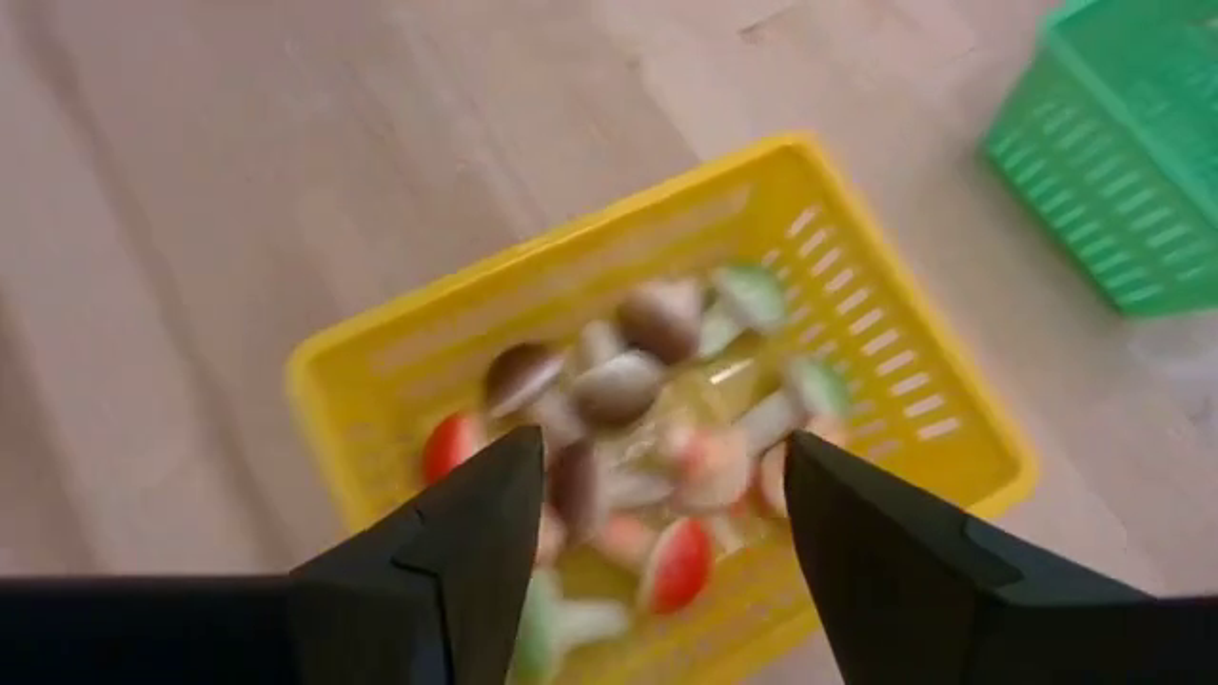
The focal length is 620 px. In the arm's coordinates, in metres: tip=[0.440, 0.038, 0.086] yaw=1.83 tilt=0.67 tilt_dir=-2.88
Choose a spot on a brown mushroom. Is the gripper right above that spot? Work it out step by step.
Brown mushroom: at (526, 396)
Going straight down, the gripper lands at: (649, 490)
Gap right in the image ≈ -0.036 m
Gap up in the image ≈ 0.026 m
Image right, in the arm's axes = (cos(yaw), sin(yaw)) = (cos(1.83), sin(1.83)) = (-0.256, 0.967)
Image up, in the arm's axes = (-sin(yaw), cos(yaw)) = (-0.967, -0.256)
Move = gap right · image right + gap up · image up = -0.036 · (-0.256, 0.967) + 0.026 · (-0.967, -0.256) = (-0.016, -0.041) m
Goal = tip + move = (0.440, 0.038) + (-0.016, -0.041) = (0.424, -0.003) m
Distance to move = √((-0.016)² + (-0.041)²) = 0.044 m
Lined up (within 0.02 m)? 0.044 ≥ 0.02, so no
